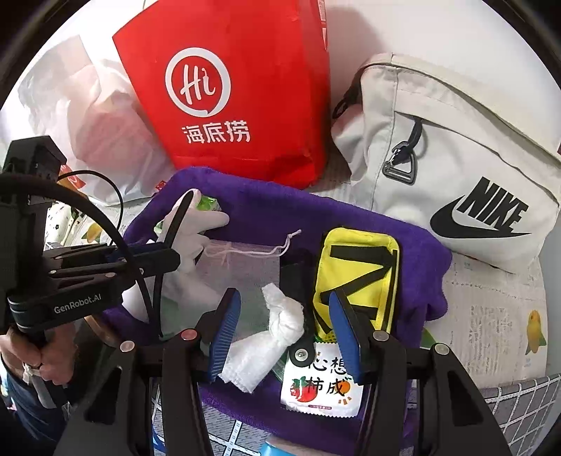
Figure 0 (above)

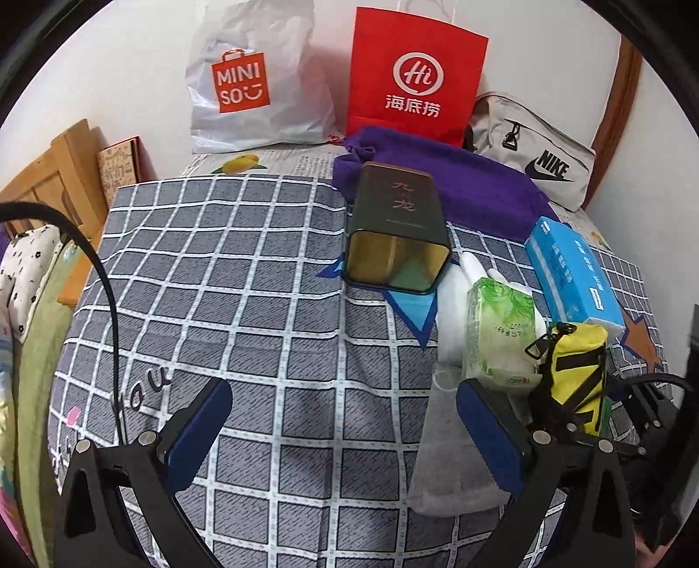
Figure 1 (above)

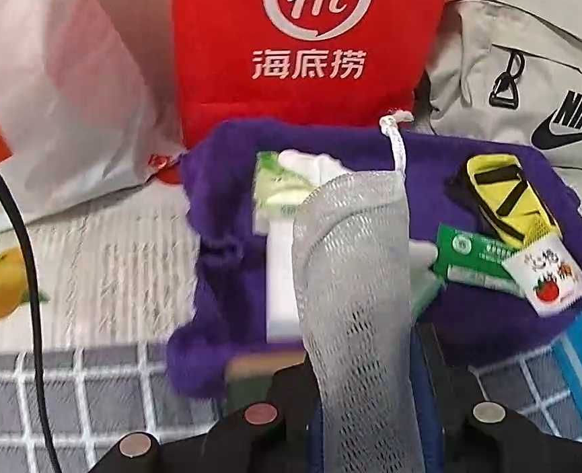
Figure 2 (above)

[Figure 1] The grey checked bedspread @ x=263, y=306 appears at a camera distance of 0.210 meters.
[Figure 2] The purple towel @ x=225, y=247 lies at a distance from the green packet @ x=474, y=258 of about 0.194 meters.
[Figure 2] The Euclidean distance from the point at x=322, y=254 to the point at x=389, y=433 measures 0.058 meters.
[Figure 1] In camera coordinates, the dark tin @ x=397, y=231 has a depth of 0.186 meters.
